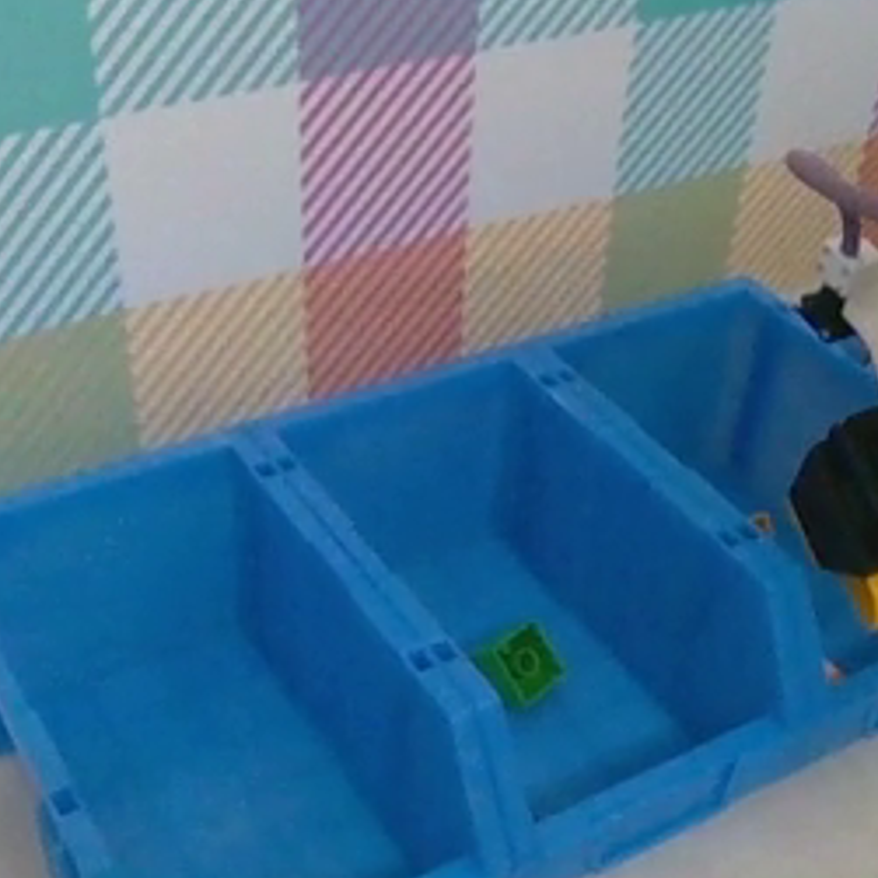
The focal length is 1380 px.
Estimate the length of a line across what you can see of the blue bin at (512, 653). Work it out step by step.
True size ≈ 24.6 cm
Endpoints: (391, 386), (610, 867)
Apparent size = sqrt((610 - 391)^2 + (867 - 386)^2) = 529 px
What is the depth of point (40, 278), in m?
0.58
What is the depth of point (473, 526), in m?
0.73
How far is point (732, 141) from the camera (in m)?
0.72
